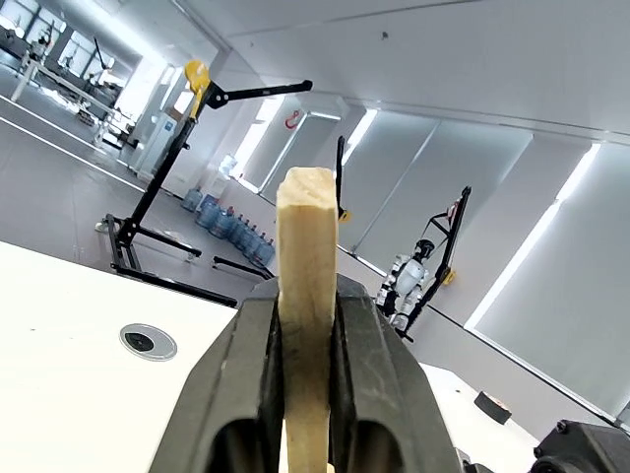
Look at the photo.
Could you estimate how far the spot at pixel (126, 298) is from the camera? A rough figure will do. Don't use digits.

Three hundred sixty-six millimetres

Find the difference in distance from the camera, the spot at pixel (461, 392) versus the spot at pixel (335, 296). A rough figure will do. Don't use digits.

Nine hundred twenty-eight millimetres

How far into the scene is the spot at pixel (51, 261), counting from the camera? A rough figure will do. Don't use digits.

Three hundred forty-one millimetres

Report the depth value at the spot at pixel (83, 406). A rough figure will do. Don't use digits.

Two hundred fourteen millimetres

